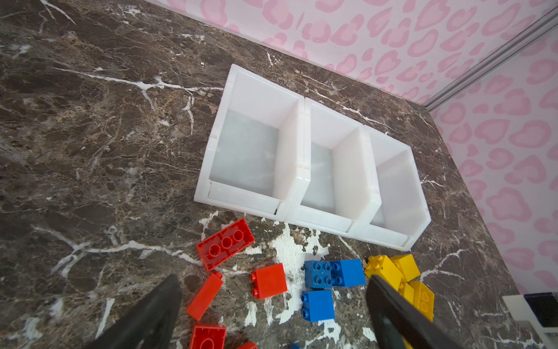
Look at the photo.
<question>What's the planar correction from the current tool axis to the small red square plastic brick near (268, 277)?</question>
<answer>The sideways and vertical offset from the gripper's axis to the small red square plastic brick near (268, 277) is 3 mm to the left and 131 mm down.</answer>
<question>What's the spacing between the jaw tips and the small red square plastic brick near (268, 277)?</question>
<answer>The small red square plastic brick near (268, 277) is 167 mm away.</answer>
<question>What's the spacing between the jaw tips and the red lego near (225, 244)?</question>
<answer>The red lego near (225, 244) is 160 mm away.</answer>
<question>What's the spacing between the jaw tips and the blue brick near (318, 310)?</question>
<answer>The blue brick near (318, 310) is 206 mm away.</answer>
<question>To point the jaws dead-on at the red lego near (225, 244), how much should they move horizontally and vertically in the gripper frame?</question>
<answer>In the gripper's own frame, pointing the fingers straight at the red lego near (225, 244) calls for a shift of 55 mm to the left and 92 mm down.</answer>
